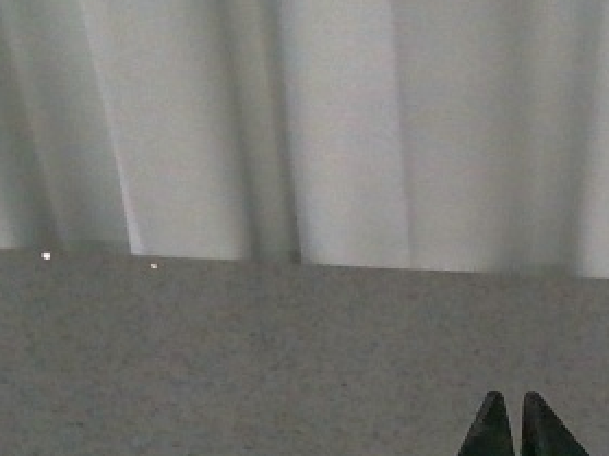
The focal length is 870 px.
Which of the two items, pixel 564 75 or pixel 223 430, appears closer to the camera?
pixel 223 430

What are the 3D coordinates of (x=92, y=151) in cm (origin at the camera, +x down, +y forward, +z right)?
(-5.5, 64.8, -15.0)

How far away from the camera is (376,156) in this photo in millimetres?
558

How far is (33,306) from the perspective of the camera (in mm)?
604

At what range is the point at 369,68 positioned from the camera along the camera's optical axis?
1.706 ft

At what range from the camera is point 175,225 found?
62.6 centimetres

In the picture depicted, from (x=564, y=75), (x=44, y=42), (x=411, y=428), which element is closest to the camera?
(x=411, y=428)

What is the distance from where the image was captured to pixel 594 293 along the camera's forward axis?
0.565m

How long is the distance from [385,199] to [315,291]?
79 millimetres

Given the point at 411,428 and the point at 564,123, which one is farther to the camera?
the point at 564,123

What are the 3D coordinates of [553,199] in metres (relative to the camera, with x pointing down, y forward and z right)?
(-0.020, 0.583, 0.171)

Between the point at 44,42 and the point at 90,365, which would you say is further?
the point at 44,42

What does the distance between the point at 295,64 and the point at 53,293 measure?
230 mm

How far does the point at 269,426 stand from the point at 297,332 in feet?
0.267

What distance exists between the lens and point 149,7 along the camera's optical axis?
20.64 inches

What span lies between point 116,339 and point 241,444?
0.421 ft

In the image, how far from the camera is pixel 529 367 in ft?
1.671

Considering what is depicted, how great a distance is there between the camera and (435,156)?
551mm

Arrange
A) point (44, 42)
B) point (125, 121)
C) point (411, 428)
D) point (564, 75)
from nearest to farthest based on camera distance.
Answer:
point (411, 428) → point (564, 75) → point (125, 121) → point (44, 42)

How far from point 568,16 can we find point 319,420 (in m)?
0.279

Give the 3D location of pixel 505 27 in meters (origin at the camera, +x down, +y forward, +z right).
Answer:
(-0.120, 0.506, 0.119)

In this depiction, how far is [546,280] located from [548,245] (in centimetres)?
3.2

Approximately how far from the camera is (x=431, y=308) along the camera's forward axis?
22.31 inches
